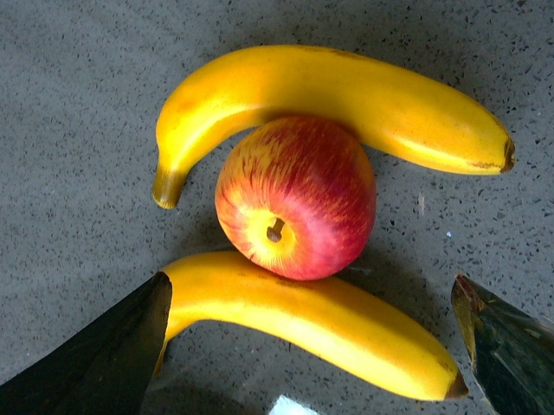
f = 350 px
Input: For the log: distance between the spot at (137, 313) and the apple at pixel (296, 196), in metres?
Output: 0.071
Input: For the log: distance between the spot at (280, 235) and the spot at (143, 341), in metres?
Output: 0.077
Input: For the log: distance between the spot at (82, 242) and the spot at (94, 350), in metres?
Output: 0.229
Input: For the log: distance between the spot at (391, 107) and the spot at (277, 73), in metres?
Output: 0.058
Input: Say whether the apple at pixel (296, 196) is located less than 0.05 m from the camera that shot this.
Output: no
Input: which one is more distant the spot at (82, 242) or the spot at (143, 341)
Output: spot at (82, 242)
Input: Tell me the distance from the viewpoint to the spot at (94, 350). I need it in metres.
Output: 0.068
